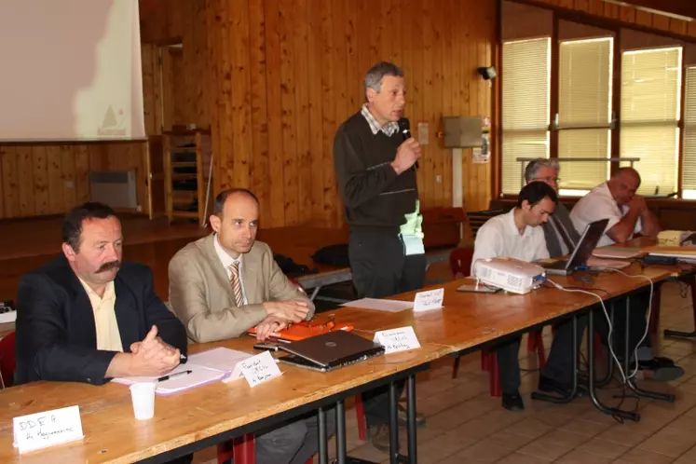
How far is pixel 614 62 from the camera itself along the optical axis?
991 cm

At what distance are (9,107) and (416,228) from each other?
3.47m

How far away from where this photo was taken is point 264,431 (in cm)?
236

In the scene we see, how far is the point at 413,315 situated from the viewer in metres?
2.81

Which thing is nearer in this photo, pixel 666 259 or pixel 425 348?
pixel 425 348

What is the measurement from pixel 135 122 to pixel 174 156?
9.79 feet

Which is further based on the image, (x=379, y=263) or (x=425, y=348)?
(x=379, y=263)

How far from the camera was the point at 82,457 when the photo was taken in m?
1.52

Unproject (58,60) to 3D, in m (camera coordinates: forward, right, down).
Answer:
(5.81, -2.16, -1.28)

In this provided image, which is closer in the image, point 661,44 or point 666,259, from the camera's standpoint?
point 666,259

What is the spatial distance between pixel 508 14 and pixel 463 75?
115cm

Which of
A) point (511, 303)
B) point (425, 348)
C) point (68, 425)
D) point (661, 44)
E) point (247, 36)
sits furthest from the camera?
point (661, 44)

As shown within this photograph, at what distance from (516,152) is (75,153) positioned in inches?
253

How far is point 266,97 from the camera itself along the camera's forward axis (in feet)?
26.3

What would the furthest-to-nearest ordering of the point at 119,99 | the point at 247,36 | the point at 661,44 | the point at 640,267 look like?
the point at 661,44
the point at 247,36
the point at 119,99
the point at 640,267

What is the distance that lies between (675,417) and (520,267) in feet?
3.90

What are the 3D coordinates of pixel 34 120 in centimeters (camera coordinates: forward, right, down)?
(575, -231, -82)

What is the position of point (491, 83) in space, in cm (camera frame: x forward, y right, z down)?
(1091, 201, -208)

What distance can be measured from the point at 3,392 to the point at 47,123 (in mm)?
4258

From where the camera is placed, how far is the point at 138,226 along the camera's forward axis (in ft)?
29.9

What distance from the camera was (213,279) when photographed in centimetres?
273

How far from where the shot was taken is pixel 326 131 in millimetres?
8695

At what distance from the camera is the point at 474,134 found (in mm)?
10312
